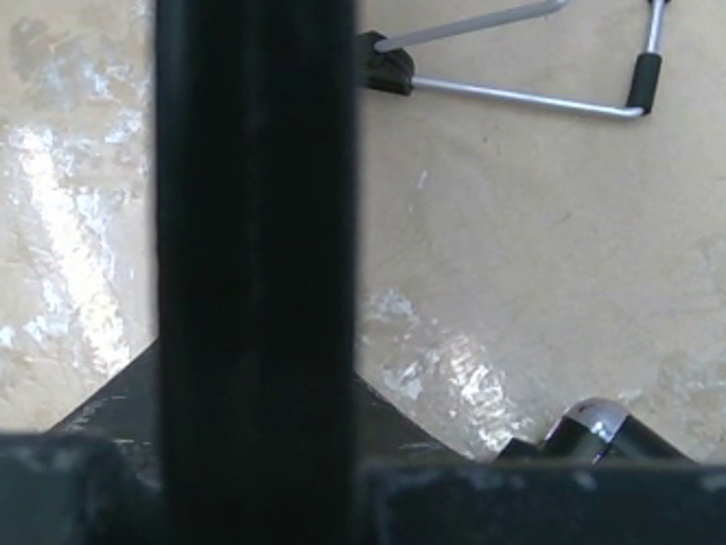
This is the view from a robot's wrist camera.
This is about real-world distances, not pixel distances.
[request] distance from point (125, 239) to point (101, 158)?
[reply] 4.4 cm
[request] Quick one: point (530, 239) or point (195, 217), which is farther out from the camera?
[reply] Point (530, 239)
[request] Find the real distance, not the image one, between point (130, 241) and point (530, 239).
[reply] 17.8 cm
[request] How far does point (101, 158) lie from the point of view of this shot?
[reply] 40.0 cm
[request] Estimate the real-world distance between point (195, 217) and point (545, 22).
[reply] 37.8 cm
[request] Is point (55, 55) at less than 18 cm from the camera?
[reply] No
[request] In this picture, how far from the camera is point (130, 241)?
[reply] 38.9 cm
